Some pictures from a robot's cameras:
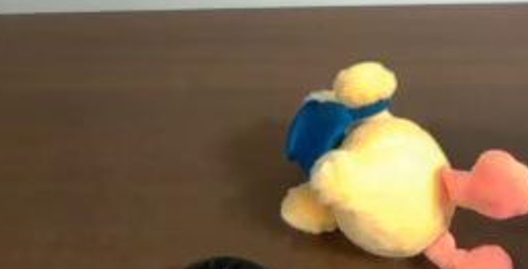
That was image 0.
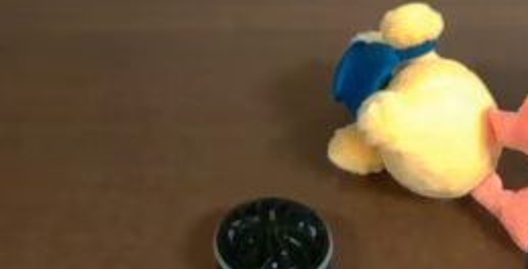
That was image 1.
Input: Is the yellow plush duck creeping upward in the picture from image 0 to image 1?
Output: yes
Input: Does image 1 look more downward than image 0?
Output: yes
